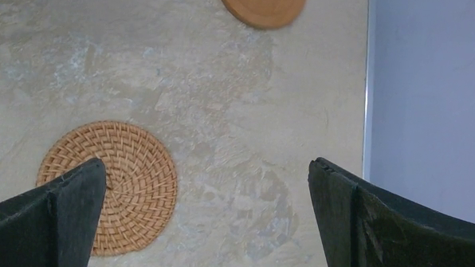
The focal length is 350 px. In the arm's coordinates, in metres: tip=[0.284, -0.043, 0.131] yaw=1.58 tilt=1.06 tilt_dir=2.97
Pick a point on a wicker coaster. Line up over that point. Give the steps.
Wicker coaster: at (139, 202)
Going straight down, the gripper lands at: (159, 169)
Gap right in the image ≈ -0.014 m
Gap up in the image ≈ -0.025 m
Image right, in the arm's axes = (cos(yaw), sin(yaw)) = (cos(1.58), sin(1.58)) = (-0.009, 1.000)
Image up, in the arm's axes = (-sin(yaw), cos(yaw)) = (-1.000, -0.009)
Move = gap right · image right + gap up · image up = -0.014 · (-0.009, 1.000) + (-0.025) · (-1.000, -0.009) = (0.025, -0.014) m
New position = tip + move = (0.284, -0.043) + (0.025, -0.014) = (0.309, -0.057) m
Distance to move = √(0.025² + (-0.014)²) = 0.029 m
Lined up before moving (within 0.02 m)? 0.029 ≥ 0.02, so no
